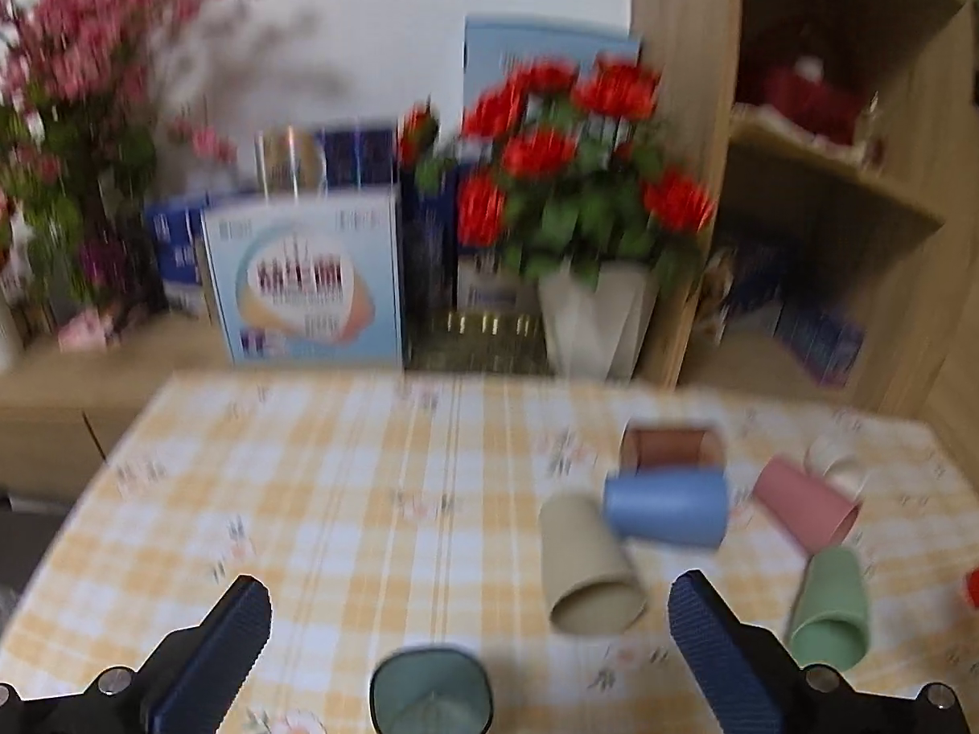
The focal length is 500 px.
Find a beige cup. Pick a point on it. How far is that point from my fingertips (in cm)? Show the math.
Where the fingertips would meet: at (466, 563), depth: about 13.1 cm
Beige cup: at (588, 573), depth: about 31.3 cm
Ahead = object depth - fingertip depth = 31.3 - 13.1 = 18.2 cm
Right of the fingertips: about 8.1 cm
Down from the fingertips: about 5.7 cm
Distance = sqrt(ahead^2 + right^2 + down^2) = sqrt(18.2^2 + 8.1^2 + 5.7^2) = 20.7 cm
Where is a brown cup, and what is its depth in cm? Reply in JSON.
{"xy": [646, 446], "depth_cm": 43.5}
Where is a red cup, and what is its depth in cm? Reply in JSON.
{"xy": [807, 508], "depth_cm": 38.4}
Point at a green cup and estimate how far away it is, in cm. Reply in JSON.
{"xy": [829, 631], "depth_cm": 32.0}
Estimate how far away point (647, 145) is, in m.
0.390
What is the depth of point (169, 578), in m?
0.367
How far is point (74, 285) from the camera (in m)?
0.729
